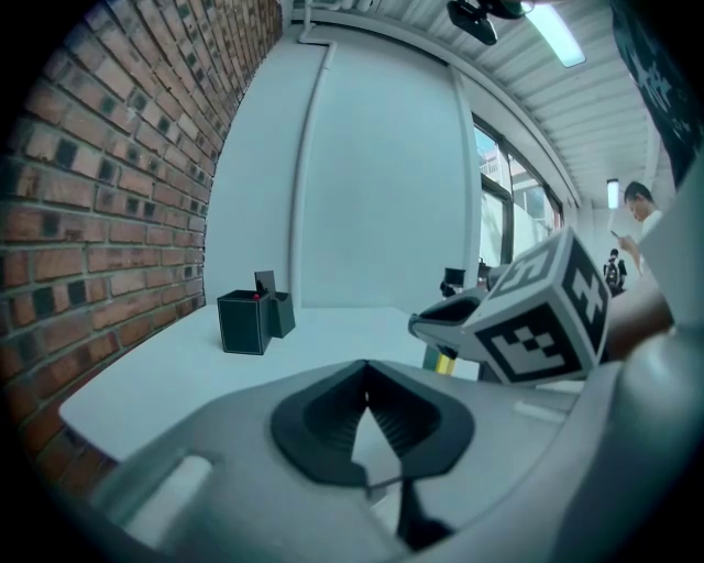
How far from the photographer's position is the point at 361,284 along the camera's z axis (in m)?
0.70

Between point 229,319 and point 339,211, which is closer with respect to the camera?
point 229,319

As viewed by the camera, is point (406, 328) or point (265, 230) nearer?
point (406, 328)

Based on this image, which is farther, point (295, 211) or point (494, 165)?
point (494, 165)

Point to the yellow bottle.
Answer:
(442, 359)

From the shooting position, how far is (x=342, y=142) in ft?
1.97

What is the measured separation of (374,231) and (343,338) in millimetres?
457

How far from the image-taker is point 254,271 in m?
0.58

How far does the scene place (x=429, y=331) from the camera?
182 mm

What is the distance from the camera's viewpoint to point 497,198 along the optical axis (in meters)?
1.20

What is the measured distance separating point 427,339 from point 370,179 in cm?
68.0

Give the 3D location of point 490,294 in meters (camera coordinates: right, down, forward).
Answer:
(0.099, 0.012, 0.104)

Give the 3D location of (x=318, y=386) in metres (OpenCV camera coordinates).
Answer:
(-0.018, 0.051, 0.069)

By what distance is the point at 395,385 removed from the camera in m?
0.07

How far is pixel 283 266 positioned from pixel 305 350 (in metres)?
0.38

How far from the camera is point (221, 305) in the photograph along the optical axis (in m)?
0.26

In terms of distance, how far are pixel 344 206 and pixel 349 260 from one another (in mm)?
222

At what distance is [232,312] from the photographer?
0.859ft
